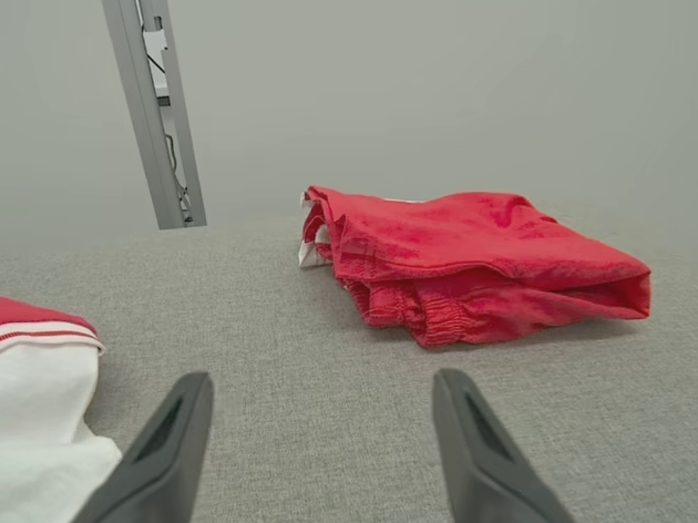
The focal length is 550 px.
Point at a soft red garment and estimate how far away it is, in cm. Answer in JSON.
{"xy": [460, 265], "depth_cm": 26.3}
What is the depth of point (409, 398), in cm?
25.5
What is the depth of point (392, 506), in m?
0.209
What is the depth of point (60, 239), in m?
0.766
